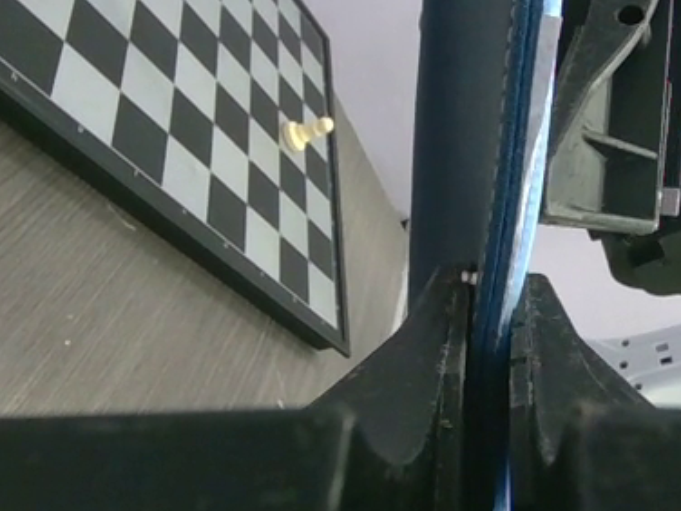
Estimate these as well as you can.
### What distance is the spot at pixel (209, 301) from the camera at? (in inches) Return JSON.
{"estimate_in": 17.8}

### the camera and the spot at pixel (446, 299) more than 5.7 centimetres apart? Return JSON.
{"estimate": true}

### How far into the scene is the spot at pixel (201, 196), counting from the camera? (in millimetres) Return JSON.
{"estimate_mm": 434}

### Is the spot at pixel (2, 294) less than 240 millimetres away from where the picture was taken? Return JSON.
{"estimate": false}

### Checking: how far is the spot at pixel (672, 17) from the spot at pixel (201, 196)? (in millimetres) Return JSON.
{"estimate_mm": 268}

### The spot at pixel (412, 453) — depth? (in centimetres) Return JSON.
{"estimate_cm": 6.3}

